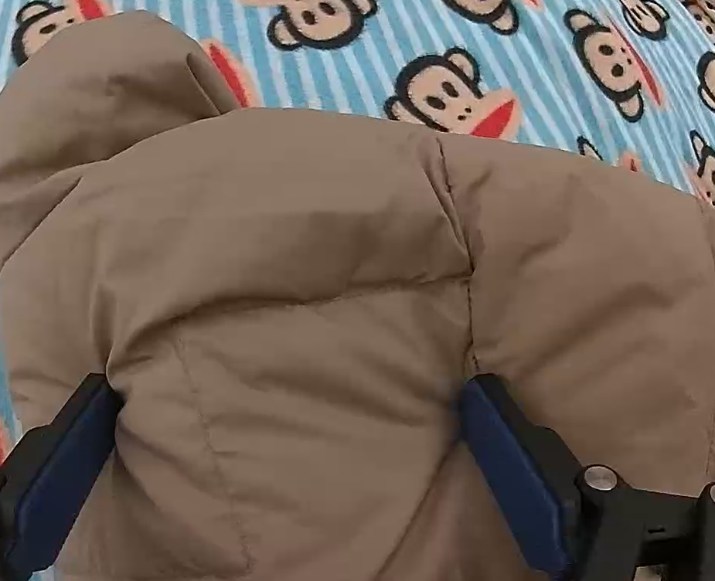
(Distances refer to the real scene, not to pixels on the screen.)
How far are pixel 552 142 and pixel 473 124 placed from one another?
0.164ft

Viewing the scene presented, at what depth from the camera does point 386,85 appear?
25.2cm

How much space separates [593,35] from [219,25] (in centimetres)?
25.6

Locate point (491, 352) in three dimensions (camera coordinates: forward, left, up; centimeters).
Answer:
(13.1, -3.8, -1.8)

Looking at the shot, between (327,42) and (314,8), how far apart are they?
30mm

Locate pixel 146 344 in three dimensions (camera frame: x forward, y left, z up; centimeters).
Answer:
(11.0, 5.2, -1.4)

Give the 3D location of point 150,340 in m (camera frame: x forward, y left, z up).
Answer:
(0.110, 0.051, -0.013)

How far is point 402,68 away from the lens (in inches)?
10.13

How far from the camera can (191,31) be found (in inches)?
9.31

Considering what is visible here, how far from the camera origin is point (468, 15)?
27.4 cm

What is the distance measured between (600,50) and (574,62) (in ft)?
0.102

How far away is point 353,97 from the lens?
246 millimetres

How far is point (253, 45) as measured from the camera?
9.57 inches

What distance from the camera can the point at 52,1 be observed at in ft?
0.723

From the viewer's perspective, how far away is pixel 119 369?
0.110m

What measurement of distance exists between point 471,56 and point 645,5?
215 millimetres

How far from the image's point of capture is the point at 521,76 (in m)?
0.267

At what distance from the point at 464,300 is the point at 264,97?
16.7cm
